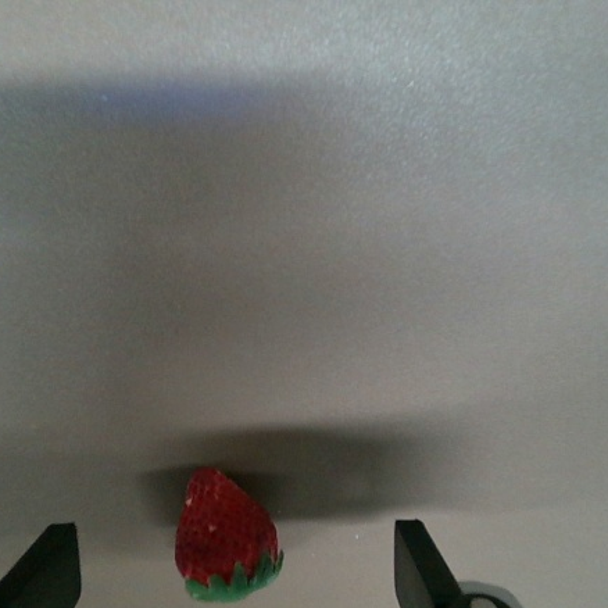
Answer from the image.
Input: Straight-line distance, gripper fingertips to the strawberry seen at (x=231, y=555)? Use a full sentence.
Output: The strawberry seen at (x=231, y=555) is located 11 mm from the end effector's fingertips.
